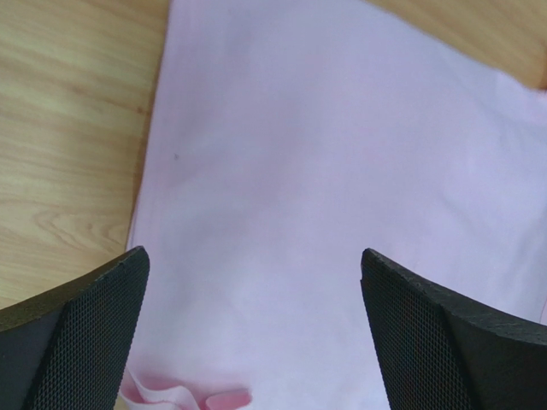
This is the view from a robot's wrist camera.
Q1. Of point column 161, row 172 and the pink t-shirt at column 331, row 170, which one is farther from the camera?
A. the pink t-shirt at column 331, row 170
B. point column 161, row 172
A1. A

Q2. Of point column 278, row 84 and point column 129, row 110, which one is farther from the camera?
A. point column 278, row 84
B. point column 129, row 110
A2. A

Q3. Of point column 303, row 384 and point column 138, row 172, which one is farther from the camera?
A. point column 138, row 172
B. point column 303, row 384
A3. B

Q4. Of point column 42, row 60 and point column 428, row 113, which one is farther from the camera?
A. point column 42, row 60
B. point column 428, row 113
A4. B

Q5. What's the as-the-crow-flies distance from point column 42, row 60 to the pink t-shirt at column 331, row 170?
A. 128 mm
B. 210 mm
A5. B

